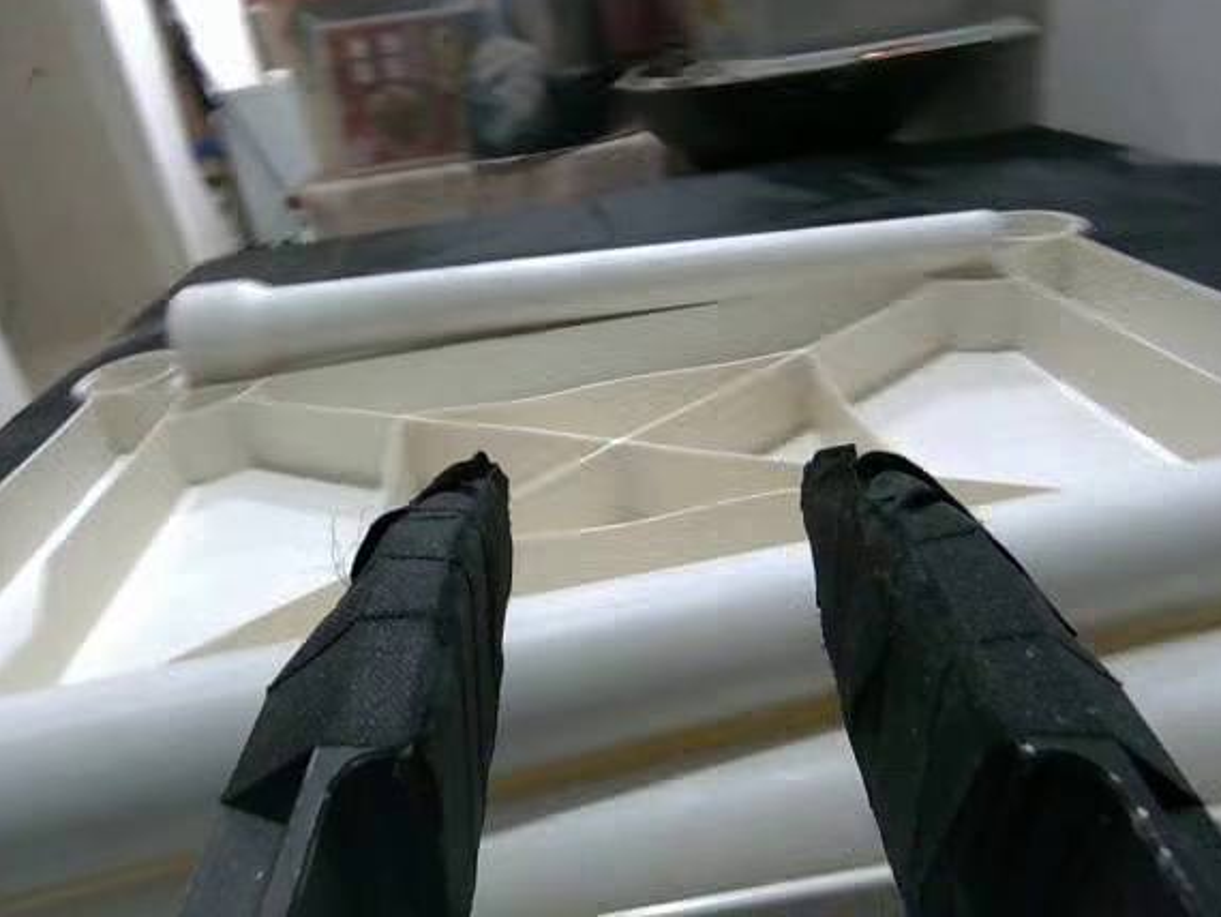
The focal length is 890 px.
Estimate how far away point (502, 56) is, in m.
1.110
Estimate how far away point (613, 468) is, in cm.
29.0
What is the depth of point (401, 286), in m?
0.416
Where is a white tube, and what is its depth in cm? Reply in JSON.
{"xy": [234, 328], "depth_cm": 41.3}
